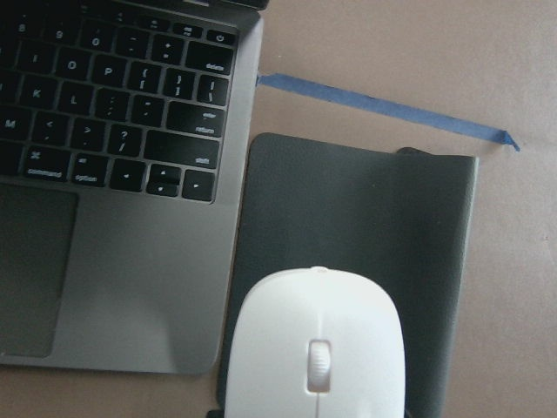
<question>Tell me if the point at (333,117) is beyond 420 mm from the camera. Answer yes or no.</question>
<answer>no</answer>
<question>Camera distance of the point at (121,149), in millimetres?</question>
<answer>The range from the camera to the point at (121,149) is 224 mm.</answer>
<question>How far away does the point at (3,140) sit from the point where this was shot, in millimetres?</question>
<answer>The camera sees the point at (3,140) at a depth of 213 mm.</answer>
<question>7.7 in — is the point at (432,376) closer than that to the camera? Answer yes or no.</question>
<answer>no</answer>
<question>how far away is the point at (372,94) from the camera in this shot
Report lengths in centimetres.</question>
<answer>The z-distance from the camera to the point at (372,94) is 26.7 cm.</answer>
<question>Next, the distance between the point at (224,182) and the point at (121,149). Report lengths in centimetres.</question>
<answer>Taking depth into account, the point at (224,182) and the point at (121,149) are 5.9 cm apart.</answer>
